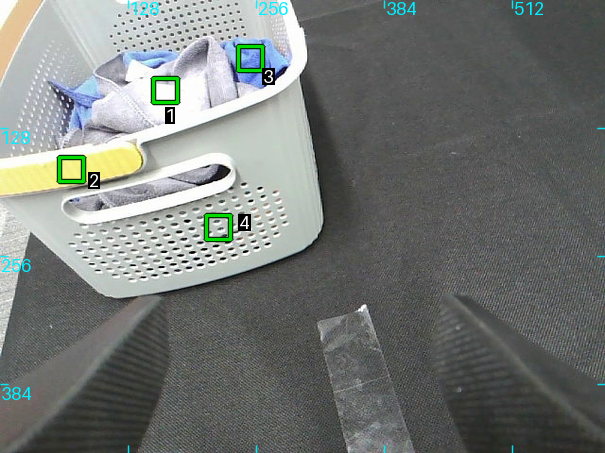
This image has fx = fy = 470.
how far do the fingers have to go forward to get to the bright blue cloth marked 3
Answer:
16.7 in.
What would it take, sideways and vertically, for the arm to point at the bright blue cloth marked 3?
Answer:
Left 1.9 in and up 1.7 in.
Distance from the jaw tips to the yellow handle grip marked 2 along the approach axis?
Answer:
7.1 in.
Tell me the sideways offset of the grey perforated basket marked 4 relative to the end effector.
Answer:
Left 2.5 in.
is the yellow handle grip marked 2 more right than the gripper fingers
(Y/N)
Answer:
N.
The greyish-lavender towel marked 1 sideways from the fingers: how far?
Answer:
Left 4.8 in.
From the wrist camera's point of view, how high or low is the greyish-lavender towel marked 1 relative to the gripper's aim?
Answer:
Up 0.7 in.
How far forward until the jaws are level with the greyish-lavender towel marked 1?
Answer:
13.9 in.
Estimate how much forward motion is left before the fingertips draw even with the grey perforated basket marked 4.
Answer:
9.7 in.
